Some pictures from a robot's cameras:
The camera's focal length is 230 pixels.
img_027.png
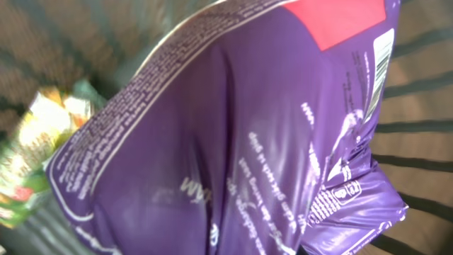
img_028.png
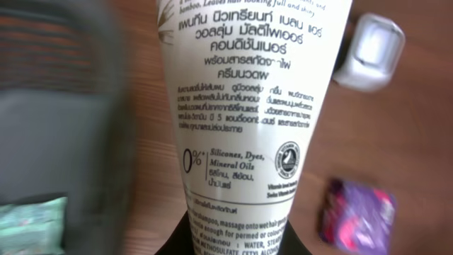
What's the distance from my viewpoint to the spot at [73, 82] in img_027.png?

I'd say 24.4 centimeters.

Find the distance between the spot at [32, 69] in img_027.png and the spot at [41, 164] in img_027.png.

The distance is about 8.6 centimeters.

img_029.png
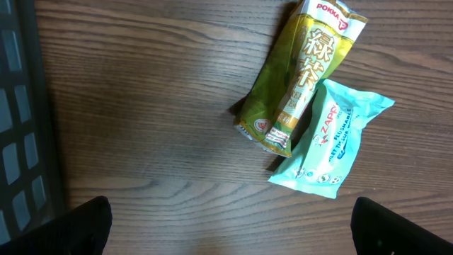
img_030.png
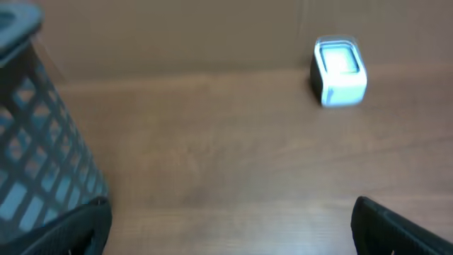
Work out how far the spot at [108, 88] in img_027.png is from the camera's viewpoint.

Its depth is about 27.8 centimeters.

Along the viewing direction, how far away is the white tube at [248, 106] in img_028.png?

About 5.3 centimeters from the camera.

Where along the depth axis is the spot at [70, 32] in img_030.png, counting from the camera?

Depth: 54.2 centimeters.

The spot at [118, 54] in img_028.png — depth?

Somewhere near 43.4 centimeters.

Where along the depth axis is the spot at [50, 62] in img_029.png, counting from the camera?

Its depth is about 20.6 centimeters.

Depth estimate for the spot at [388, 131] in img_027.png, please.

20.8 centimeters, roughly.

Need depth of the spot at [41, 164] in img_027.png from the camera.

I'd say 21.1 centimeters.

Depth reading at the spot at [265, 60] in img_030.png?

Its depth is about 60.1 centimeters.

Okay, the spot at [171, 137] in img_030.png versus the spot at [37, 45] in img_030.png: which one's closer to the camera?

The spot at [171, 137] in img_030.png is the nearer one.

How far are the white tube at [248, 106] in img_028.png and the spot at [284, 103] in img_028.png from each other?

It comes to 0.9 centimeters.

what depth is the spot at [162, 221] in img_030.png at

34.8 centimeters or so.

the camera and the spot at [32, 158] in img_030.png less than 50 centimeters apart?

yes

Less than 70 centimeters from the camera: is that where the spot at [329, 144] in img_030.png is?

yes

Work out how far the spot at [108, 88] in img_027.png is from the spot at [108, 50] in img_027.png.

Estimated: 5.4 centimeters.

